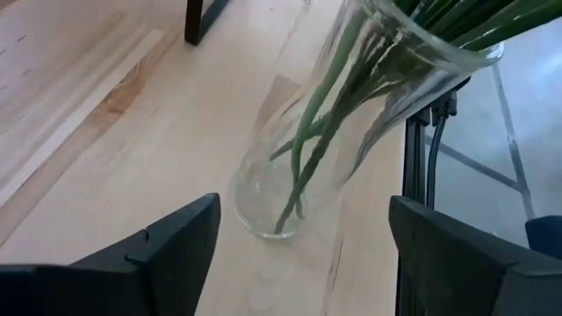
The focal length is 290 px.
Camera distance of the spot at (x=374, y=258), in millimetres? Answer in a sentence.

Looking through the camera, the spot at (x=374, y=258) is about 198 millimetres away.

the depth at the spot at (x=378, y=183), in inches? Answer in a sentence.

The spot at (x=378, y=183) lies at roughly 9.1 inches from the camera.

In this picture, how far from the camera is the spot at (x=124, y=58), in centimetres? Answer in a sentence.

The range from the camera to the spot at (x=124, y=58) is 20.3 centimetres.

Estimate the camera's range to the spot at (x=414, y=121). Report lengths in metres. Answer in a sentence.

The range from the camera to the spot at (x=414, y=121) is 0.280 metres.

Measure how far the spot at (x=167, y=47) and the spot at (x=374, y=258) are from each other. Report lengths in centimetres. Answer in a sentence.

A string stretched from the spot at (x=167, y=47) to the spot at (x=374, y=258) would measure 22.1 centimetres.

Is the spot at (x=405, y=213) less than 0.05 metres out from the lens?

No

